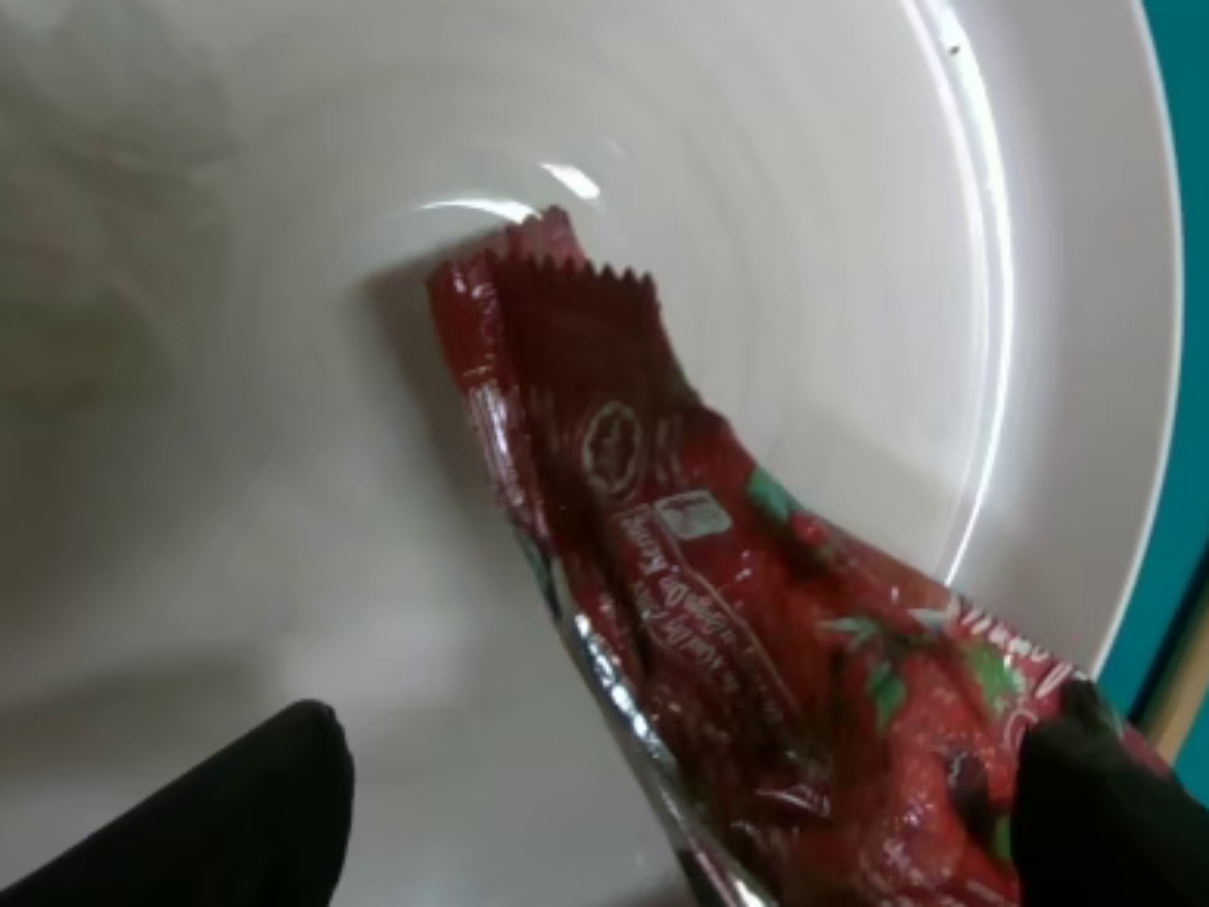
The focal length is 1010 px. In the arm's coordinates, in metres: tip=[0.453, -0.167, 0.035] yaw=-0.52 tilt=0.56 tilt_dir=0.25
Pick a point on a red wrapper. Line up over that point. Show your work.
Red wrapper: pixel (825, 697)
Where the gripper would land: (654, 734)
Gap right in the image ~ 0.015 m
Gap up in the image ~ 0.005 m
Image right, in the arm's axes = (cos(yaw), sin(yaw)) = (cos(-0.52), sin(-0.52)) = (0.868, -0.497)
Image up, in the arm's axes = (-sin(yaw), cos(yaw)) = (0.497, 0.868)
Move = gap right * image right + gap up * image up = 0.015 * (0.868, -0.497) + 0.005 * (0.497, 0.868) = (0.016, -0.003) m
New position = tip + move = (0.453, -0.167) + (0.016, -0.003) = (0.469, -0.170) m
Length of the move = sqrt(0.016**2 + (-0.003)**2) = 0.016 m
Lined up before moving (within 0.02 m)? 0.016 < 0.02, so yes
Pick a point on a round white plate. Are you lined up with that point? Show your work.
Round white plate: pixel (769, 45)
Where the gripper would land: (654, 734)
Gap right in the image ~ 0.025 m
Gap up in the image ~ 0.075 m
Image right, in the arm's axes = (cos(yaw), sin(yaw)) = (cos(-0.52), sin(-0.52)) = (0.868, -0.497)
Image up, in the arm's axes = (-sin(yaw), cos(yaw)) = (0.497, 0.868)
Move = gap right * image right + gap up * image up = 0.025 * (0.868, -0.497) + 0.075 * (0.497, 0.868) = (0.059, 0.053) m
New position = tip + move = (0.453, -0.167) + (0.059, 0.053) = (0.512, -0.114) m
Length of the move = sqrt(0.059**2 + 0.053**2) = 0.079 m
Lined up (within 0.02 m)? 0.079 >= 0.02, so no
